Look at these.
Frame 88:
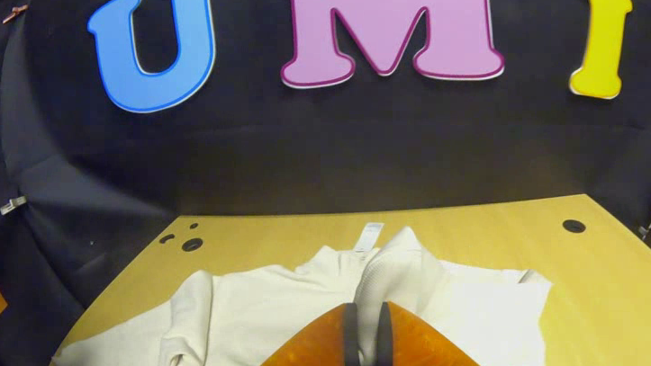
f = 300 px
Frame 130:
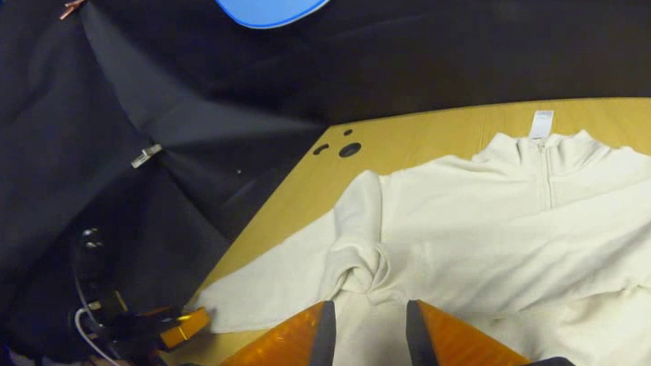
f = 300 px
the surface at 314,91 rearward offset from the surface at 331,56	0.105 m
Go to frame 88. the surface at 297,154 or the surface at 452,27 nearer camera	The surface at 452,27
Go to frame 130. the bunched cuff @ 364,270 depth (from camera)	0.325 m
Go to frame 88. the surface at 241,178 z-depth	0.627 m
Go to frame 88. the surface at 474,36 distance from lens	0.365 m
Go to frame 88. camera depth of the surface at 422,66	0.420 m
